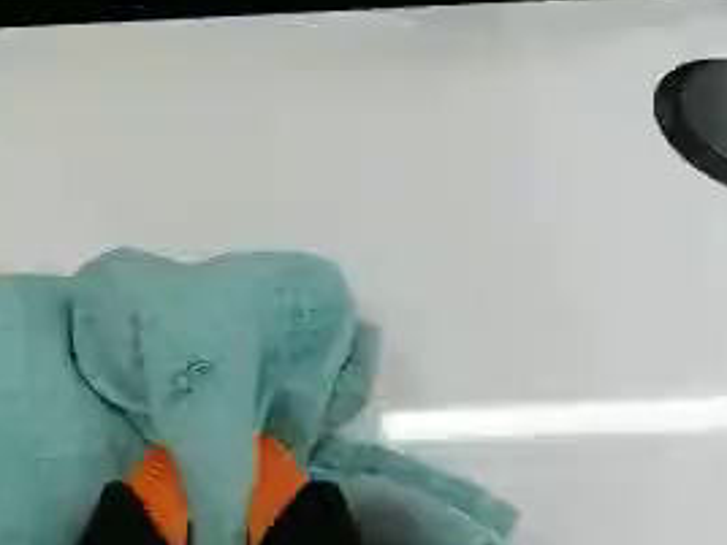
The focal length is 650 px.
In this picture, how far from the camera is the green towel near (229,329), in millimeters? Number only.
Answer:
163
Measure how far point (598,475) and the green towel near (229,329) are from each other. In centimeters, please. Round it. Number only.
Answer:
14
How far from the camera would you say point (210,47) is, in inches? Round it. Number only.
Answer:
12
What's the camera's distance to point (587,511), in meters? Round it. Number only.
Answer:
0.22
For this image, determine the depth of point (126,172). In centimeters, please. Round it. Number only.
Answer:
26
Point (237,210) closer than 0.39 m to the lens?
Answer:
Yes.
